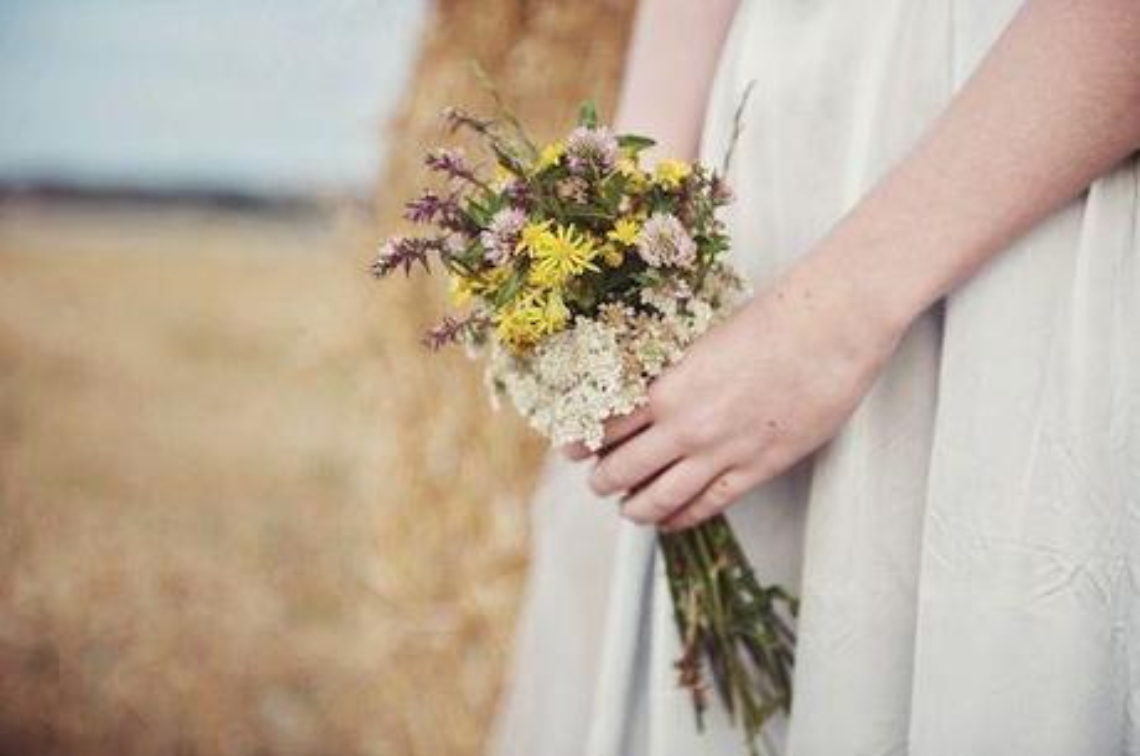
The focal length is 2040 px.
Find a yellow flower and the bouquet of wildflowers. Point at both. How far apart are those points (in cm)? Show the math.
Yellow flower: at (561, 256), depth: about 92.8 cm
Bouquet of wildflowers: at (600, 340), depth: about 95.8 cm
Offset in the image plane: about 4.2 cm
Depth offset = 95.8 - 92.8 = 3.0 cm
Distance = sqrt(offset in the image plane^2 + depth offset^2) = sqrt(4.2^2 + 3.0^2) = 5.2 cm
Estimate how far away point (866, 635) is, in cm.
99.7
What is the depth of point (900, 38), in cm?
99.4
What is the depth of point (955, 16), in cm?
97.3
